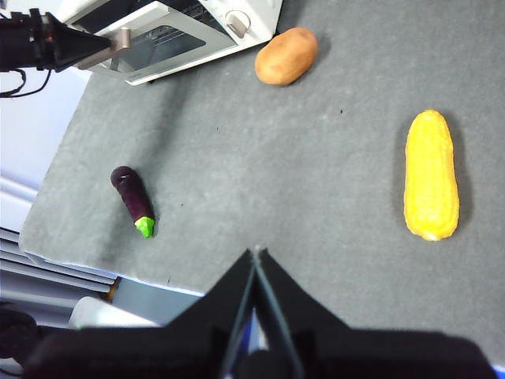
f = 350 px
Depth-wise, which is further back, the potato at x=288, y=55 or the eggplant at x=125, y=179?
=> The eggplant sits farther back.
